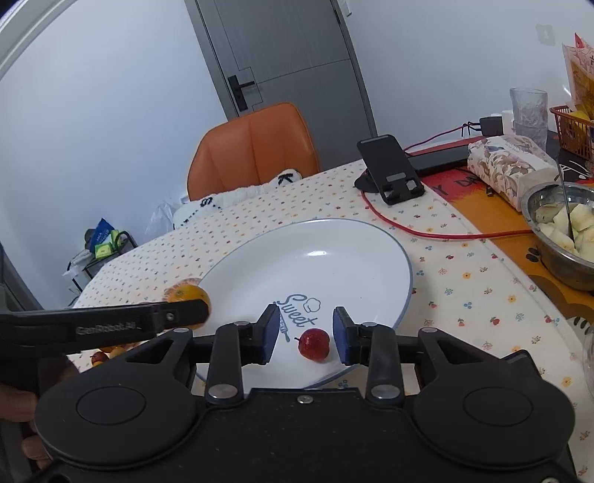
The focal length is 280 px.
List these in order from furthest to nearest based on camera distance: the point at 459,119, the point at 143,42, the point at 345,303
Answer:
the point at 143,42
the point at 459,119
the point at 345,303

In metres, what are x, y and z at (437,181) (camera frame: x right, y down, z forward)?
(0.206, -0.100, 0.391)

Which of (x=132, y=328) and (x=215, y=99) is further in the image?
(x=215, y=99)

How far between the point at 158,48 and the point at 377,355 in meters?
1.92

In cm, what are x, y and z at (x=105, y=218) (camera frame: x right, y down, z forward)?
(-146.8, -19.8, 165.7)

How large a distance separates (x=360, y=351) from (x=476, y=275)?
0.18 metres

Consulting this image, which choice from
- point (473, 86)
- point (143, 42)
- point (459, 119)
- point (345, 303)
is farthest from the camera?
point (143, 42)

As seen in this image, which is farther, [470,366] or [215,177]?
[215,177]

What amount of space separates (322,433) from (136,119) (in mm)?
1929

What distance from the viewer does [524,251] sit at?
0.709 ft

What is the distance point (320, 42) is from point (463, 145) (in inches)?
55.68

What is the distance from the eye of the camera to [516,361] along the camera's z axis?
12.8 centimetres

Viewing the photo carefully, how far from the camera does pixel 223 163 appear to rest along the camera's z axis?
34.13 inches

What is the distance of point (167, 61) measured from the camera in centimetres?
126.7

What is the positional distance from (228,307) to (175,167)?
1.65 metres

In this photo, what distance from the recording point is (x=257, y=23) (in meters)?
1.26

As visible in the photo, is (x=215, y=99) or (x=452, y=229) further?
(x=215, y=99)

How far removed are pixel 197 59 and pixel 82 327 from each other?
5.793ft

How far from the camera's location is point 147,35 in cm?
114.2

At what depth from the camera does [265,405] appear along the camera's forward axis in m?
0.05

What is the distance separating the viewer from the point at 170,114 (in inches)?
56.90

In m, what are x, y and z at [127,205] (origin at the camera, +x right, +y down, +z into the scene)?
(-1.248, -0.283, 1.655)

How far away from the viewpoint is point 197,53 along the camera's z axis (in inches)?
50.76
